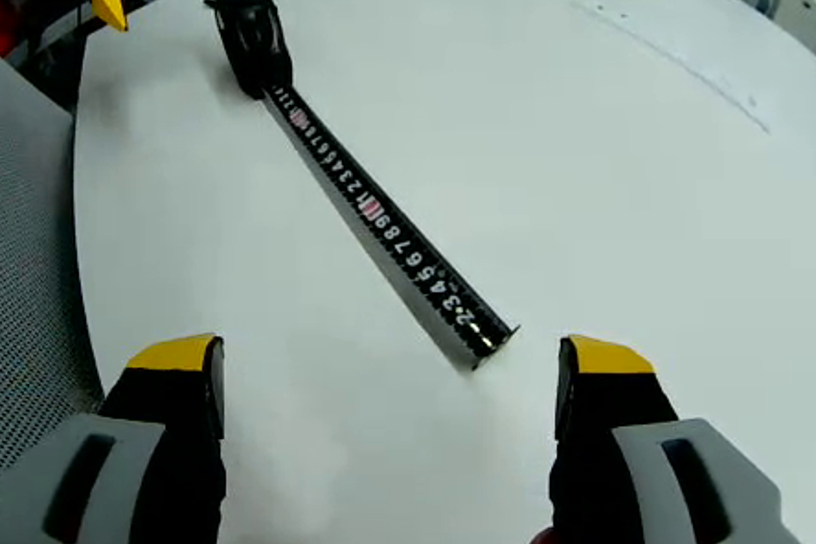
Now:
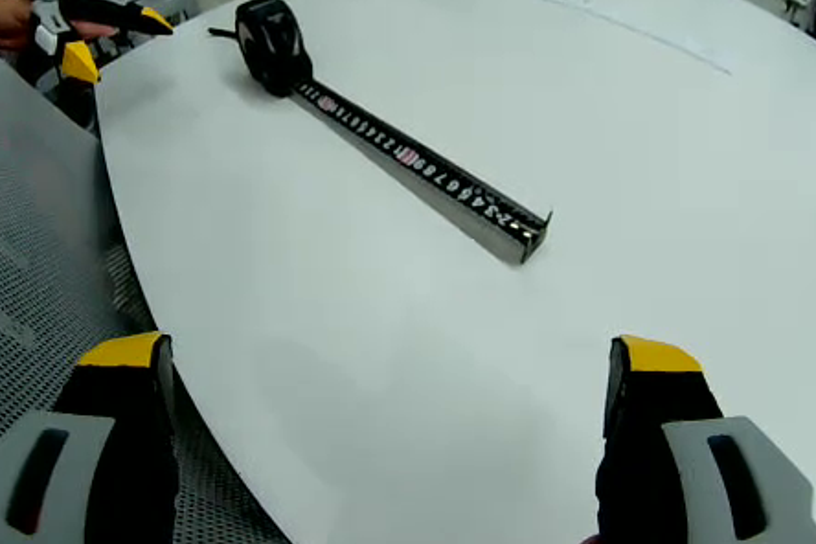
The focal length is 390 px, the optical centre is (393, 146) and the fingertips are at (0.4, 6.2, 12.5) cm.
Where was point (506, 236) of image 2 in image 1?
[460, 340]
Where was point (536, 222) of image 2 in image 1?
[500, 328]
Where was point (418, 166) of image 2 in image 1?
[380, 224]
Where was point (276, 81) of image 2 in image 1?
[249, 83]
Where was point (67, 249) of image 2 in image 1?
[26, 244]
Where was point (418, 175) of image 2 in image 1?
[377, 236]
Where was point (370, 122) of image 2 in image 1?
[338, 153]
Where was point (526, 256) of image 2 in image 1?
[478, 363]
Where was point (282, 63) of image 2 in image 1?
[256, 62]
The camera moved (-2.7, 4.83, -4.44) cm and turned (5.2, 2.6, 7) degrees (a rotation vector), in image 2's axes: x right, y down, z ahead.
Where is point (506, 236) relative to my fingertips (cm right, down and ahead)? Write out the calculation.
Same point in image 1: (460, 340)
Lens distortion: too large to triangulate
Estimated depth ~ 20.1 cm
Right of the camera ~ 6.1 cm
Down from the camera ~ 4.9 cm
From the fingertips = (right, down, depth) - fingertips = (6.1, 4.9, 20.1) - (0.4, 6.2, 12.5) = (5.7, -1.3, 7.6) cm
Between the fingers? no
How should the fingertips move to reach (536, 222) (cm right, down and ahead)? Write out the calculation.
Same point in image 1: (500, 328)
Lens distortion: large, but it has little effect on this depth
Without the rotation = (500, 328) rotated by (-5.2, -2.6, -7) degrees = (510, 356)
Parallax in y = 356 - 222 = 134 px
Pixels from centre = 356 - 146 = 210 px
Depth = (focal length * move down - pixels from centre * move ahead) / parallax = (390 * 4.83 - 210 * (-4.44)) / 134 = (1883.7 - (-932.4)) / 134 = 2816.1 / 134 = 21.0 cm
Right of the camera ~ 8.2 cm
Down from the camera ~ 4.4 cm
From the fingertips = (right, down, depth) - fingertips = (8.2, 4.4, 21.0) - (0.4, 6.2, 12.5) = (7.8, -1.8, 8.5) cm
Between the fingers? no
